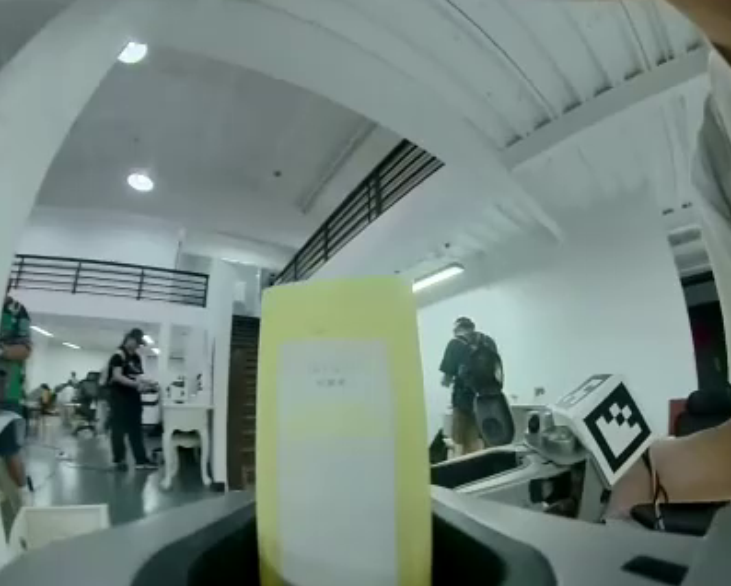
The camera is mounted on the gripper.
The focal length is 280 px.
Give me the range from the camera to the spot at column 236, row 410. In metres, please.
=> 2.14
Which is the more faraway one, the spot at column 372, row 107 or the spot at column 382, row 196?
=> spot at column 382, row 196
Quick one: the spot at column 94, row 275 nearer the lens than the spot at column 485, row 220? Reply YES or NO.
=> NO
